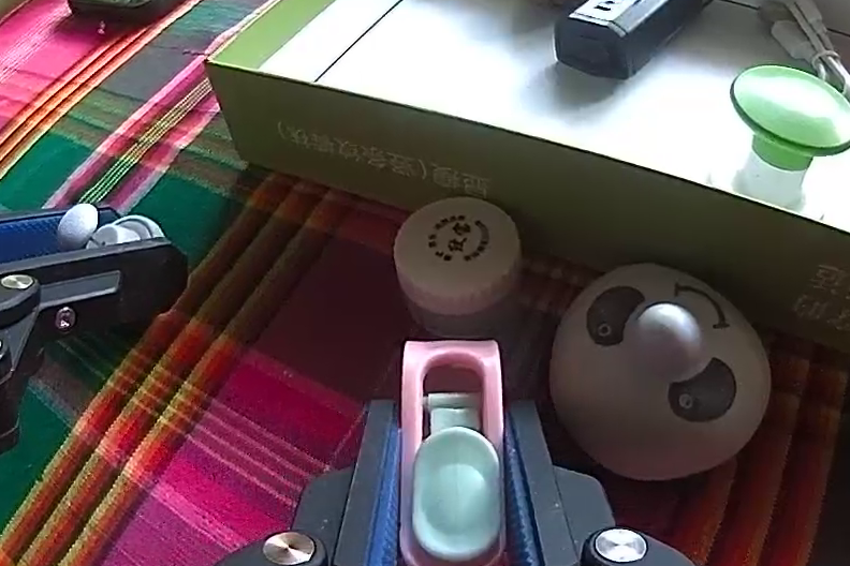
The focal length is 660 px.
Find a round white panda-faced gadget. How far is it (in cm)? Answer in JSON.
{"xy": [659, 389], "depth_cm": 11.1}
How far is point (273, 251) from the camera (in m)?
0.167
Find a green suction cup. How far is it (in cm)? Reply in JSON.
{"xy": [793, 120], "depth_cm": 13.2}
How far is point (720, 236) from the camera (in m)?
0.122
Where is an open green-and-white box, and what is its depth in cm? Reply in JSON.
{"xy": [342, 136], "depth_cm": 15.5}
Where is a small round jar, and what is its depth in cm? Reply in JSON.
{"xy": [457, 249], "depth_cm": 13.7}
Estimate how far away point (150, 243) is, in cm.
14.4
